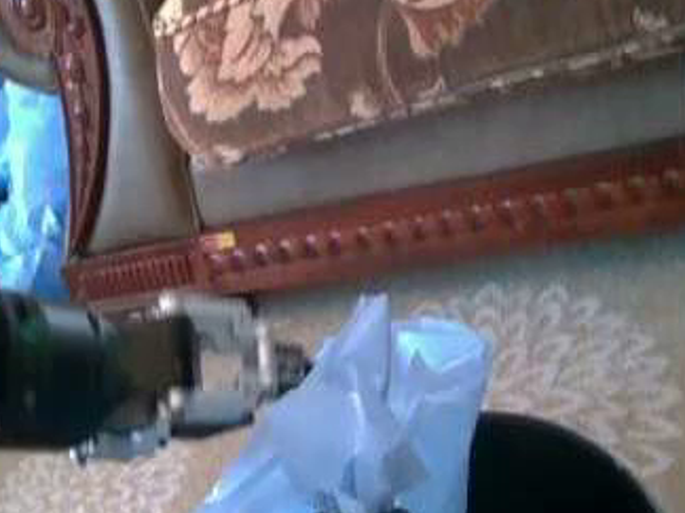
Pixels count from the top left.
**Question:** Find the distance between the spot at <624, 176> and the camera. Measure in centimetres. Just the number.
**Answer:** 87

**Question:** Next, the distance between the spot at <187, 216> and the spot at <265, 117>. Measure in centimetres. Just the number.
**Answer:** 24

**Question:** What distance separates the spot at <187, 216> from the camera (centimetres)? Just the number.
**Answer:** 104

